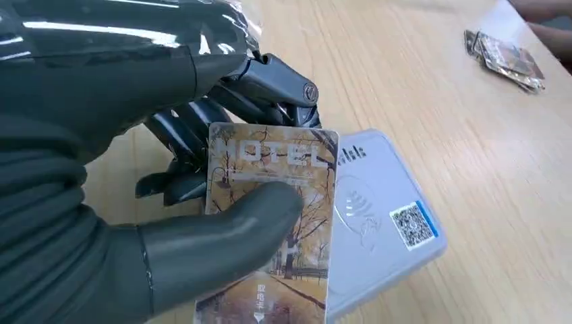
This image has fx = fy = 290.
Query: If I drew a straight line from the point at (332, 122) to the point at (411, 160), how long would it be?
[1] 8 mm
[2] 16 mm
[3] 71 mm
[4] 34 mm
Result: 3
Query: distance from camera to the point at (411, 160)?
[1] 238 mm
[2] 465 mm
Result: 1
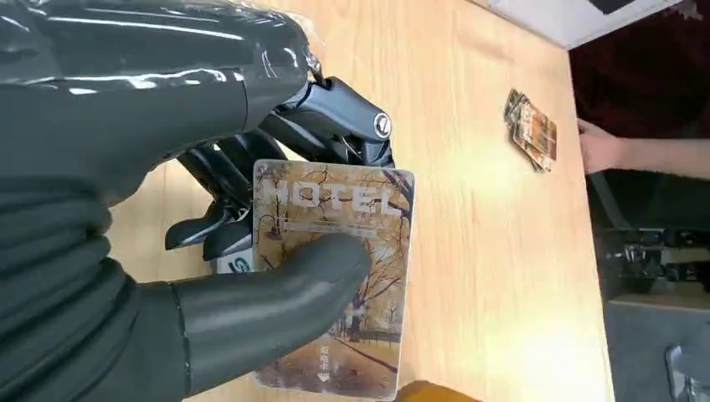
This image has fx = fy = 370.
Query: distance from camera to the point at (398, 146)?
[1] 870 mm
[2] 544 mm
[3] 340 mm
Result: 3
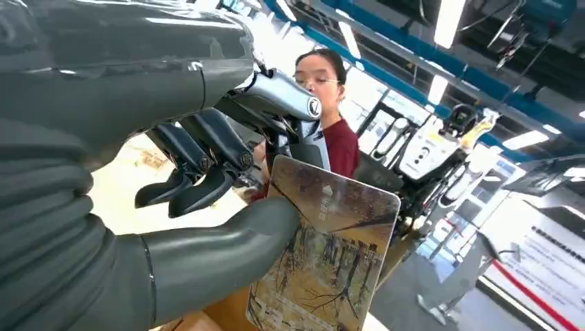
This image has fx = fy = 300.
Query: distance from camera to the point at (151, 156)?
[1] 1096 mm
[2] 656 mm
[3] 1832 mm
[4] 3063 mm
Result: 2
